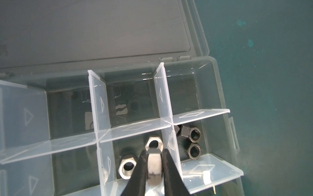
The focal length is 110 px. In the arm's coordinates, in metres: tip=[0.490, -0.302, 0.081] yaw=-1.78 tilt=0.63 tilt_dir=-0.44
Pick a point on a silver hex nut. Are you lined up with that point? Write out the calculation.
Silver hex nut: at (154, 163)
Going straight down, the gripper lands at: (154, 158)
Gap right in the image ≈ -0.002 m
Gap up in the image ≈ 0.002 m
Image right, in the arm's axes = (cos(yaw), sin(yaw)) = (cos(-1.78), sin(-1.78)) = (-0.208, -0.978)
Image up, in the arm's axes = (-sin(yaw), cos(yaw)) = (0.978, -0.208)
Move = gap right × image right + gap up × image up = -0.002 × (-0.208, -0.978) + 0.002 × (0.978, -0.208) = (0.002, 0.002) m
Goal = tip + move = (0.490, -0.302) + (0.002, 0.002) = (0.492, -0.300) m
Length of the move = √(0.002² + 0.002²) = 0.003 m
Lined up (within 0.02 m)? 0.003 < 0.02, so yes
